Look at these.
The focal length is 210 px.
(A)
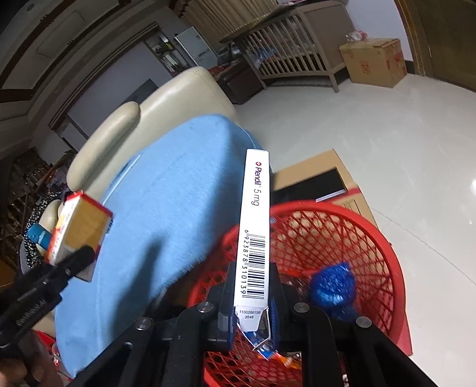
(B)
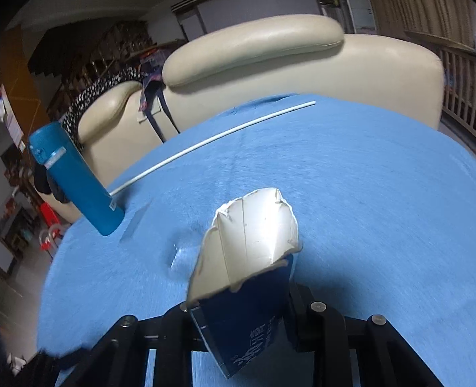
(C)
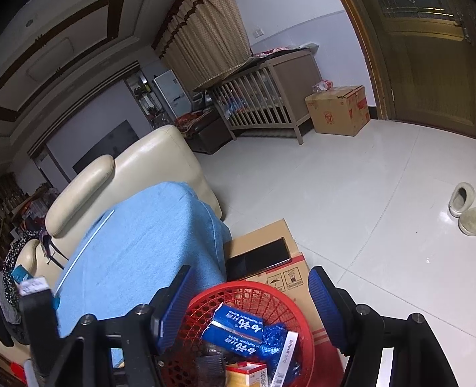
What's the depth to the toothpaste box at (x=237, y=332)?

About 27.4 centimeters.

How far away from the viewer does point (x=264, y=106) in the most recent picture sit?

About 192.3 centimeters.

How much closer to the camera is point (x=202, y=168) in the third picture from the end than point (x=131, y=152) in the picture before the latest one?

36.4 centimeters.

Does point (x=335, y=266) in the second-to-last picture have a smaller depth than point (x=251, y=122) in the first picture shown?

Yes.

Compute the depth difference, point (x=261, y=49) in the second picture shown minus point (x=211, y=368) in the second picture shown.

About 29.9 centimeters.

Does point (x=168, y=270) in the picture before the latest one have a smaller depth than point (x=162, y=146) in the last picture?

Yes.

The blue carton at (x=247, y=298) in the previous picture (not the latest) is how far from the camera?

About 6.3 centimeters.

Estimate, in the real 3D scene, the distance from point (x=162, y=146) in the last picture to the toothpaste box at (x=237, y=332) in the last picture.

About 90.4 centimeters.

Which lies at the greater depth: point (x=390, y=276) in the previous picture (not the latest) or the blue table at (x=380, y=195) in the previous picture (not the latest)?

The blue table at (x=380, y=195) in the previous picture (not the latest).

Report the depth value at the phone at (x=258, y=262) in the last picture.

About 48.0 centimeters.

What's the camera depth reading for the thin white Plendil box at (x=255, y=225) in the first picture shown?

About 11.0 centimeters.

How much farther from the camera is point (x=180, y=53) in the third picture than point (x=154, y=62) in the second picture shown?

89.0 centimeters.

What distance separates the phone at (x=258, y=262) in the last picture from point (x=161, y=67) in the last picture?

About 531.3 centimeters.

